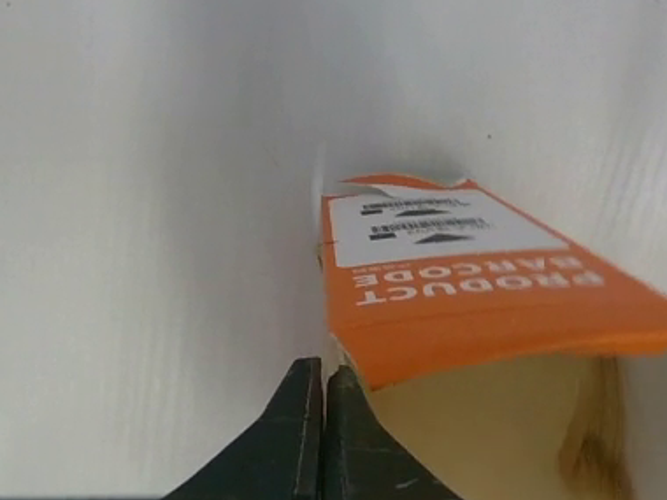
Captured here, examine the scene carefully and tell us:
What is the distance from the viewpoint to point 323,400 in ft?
0.394

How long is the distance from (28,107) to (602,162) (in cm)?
19.1

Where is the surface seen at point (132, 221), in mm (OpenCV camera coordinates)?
(-69, -9, 233)

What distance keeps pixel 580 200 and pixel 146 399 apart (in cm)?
16.8

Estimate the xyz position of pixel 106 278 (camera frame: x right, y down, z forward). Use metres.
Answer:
(-0.079, 0.010, 0.237)

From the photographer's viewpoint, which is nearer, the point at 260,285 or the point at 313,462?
the point at 313,462

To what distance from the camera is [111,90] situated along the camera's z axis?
225mm

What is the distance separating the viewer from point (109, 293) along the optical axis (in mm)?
238

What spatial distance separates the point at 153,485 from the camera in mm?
253

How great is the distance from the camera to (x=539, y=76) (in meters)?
0.227

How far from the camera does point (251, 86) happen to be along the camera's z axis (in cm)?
22.6

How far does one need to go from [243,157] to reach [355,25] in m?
0.055

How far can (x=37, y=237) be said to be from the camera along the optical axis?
0.767ft

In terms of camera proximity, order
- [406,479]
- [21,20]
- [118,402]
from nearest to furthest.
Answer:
1. [406,479]
2. [21,20]
3. [118,402]

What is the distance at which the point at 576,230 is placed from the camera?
0.777ft

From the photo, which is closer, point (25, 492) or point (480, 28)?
point (480, 28)

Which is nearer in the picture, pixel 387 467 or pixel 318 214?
pixel 387 467

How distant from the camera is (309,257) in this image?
0.237 m

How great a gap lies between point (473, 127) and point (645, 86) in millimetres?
57

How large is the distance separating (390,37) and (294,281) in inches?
3.39

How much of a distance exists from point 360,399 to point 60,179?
0.157m

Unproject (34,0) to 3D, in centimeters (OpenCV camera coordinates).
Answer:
(-9.5, -7.9, 21.9)

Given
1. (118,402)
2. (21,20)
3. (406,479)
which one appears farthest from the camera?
(118,402)
